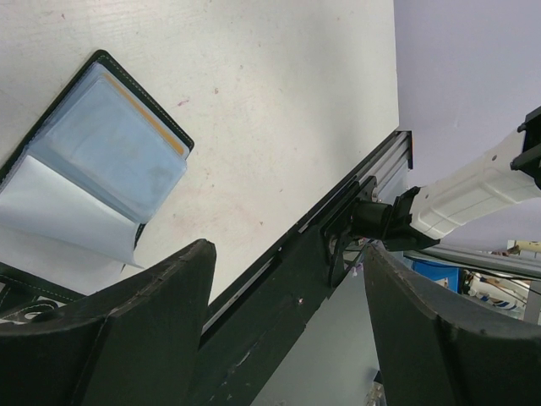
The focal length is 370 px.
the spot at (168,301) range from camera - 10.3cm
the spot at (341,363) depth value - 67.4cm
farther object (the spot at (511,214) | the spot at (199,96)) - the spot at (511,214)
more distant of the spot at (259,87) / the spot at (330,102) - the spot at (330,102)
